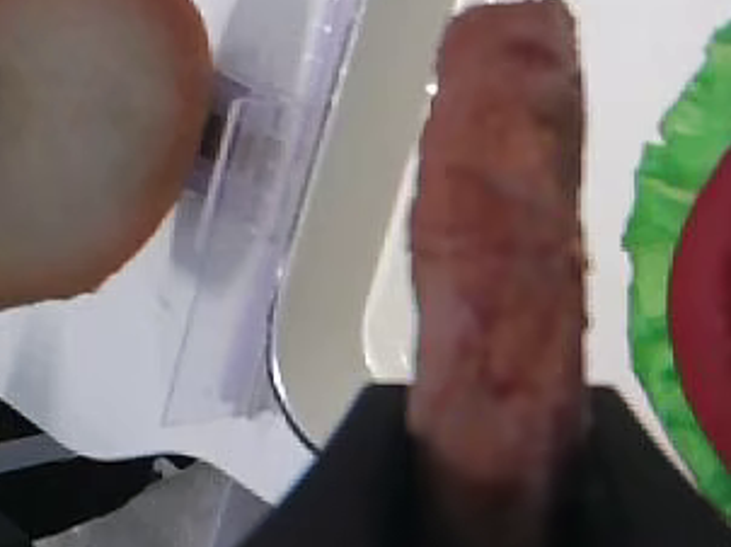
- measured distance the patty near column 497, row 194 to the spot at column 383, row 526: 3.0 centimeters.
- the spot at column 647, row 303/the spot at column 555, row 536 closer to camera: The spot at column 555, row 536.
- camera depth of the patty near column 497, row 194: 10.3 centimeters.
- depth reading for the spot at column 439, row 180: 10.7 centimeters.
- nearer of the spot at column 383, row 526 and the spot at column 323, row 243: The spot at column 383, row 526.
- measured depth of the spot at column 180, row 54: 31.1 centimeters.
- camera depth of the spot at column 599, row 424: 10.6 centimeters.
